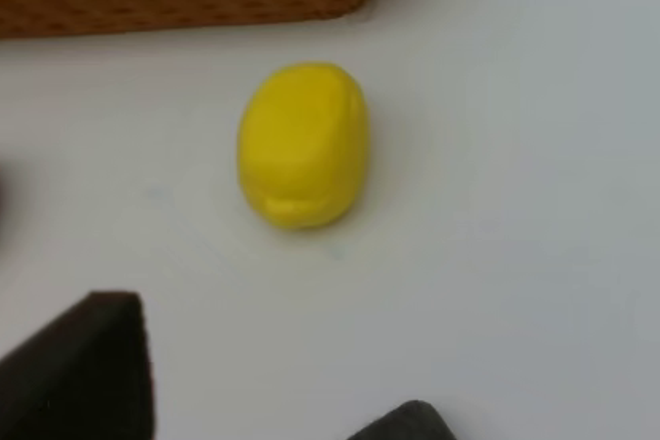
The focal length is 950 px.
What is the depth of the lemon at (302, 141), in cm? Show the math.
True span ~ 7.7 cm
Edges: (302, 64), (302, 226)
Span in pixels = 226 - 64 = 162 px
Distance from the camera = focal length * true span / span in pixels = 950 * 7.7 / 162 = 45.2 cm
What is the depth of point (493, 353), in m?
0.407
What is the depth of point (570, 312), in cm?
41.7
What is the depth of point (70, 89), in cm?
53.2
